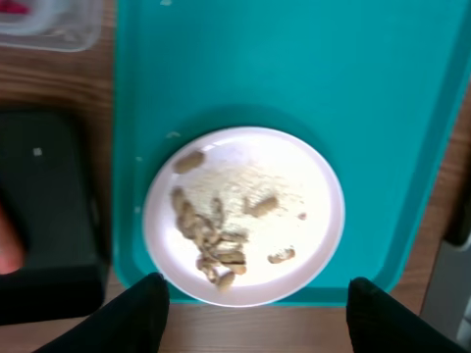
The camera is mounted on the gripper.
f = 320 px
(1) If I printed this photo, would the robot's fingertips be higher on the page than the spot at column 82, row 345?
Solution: Yes.
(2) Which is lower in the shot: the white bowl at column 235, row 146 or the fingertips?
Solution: The fingertips are lower in the shot.
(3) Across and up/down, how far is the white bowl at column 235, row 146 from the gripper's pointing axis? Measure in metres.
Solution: Shift 0.021 metres to the left and 0.030 metres down.
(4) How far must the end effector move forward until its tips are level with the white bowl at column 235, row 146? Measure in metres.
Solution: About 0.200 metres.
